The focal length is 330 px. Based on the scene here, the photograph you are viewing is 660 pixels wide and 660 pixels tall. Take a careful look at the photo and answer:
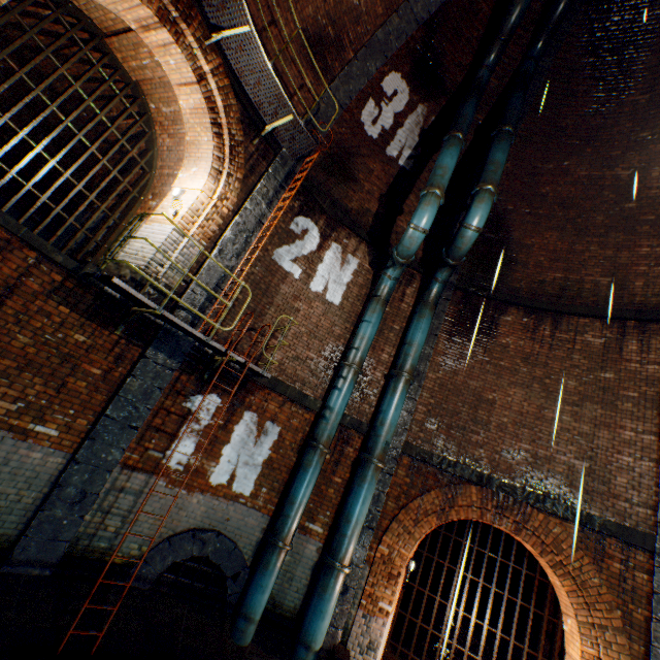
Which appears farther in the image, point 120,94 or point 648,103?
point 648,103

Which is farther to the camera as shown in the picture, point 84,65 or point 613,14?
point 613,14

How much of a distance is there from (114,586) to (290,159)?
942 centimetres

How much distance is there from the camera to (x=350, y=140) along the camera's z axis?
9.47m

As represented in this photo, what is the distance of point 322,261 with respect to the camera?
8906mm

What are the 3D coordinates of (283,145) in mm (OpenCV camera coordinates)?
(-1142, -4480, 8031)

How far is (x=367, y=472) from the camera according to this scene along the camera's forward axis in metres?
7.32

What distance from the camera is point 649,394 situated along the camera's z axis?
7230 mm

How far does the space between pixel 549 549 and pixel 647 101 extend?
1143 centimetres

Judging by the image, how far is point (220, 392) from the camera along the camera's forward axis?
23.5 feet

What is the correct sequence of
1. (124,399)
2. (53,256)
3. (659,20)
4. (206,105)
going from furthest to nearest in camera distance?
(659,20)
(206,105)
(124,399)
(53,256)

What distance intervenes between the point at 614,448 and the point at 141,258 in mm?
10454

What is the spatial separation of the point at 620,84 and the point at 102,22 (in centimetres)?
1280

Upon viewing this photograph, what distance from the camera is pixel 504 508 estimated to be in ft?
23.6

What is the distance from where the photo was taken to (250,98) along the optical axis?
288 inches

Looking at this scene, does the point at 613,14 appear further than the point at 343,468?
Yes

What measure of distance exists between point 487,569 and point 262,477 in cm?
1798

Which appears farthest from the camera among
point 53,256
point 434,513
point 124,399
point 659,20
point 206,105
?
point 659,20

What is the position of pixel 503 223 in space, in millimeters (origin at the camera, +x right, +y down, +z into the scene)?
(5405, -3320, 10266)

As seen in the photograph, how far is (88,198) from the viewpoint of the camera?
7.56 m

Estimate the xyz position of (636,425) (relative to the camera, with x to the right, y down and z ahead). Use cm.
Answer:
(658, 205, 708)

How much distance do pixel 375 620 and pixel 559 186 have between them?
12.3 m

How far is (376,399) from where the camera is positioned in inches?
334
